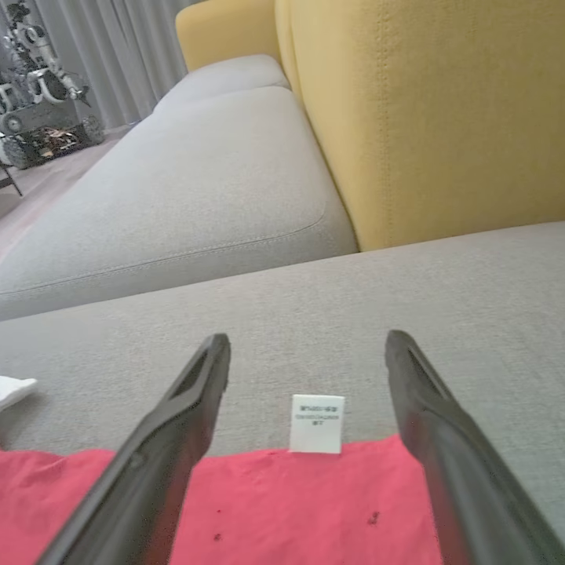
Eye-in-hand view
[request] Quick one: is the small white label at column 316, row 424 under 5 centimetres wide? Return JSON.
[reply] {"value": true}
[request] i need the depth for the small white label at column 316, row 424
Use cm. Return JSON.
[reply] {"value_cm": 20.5}
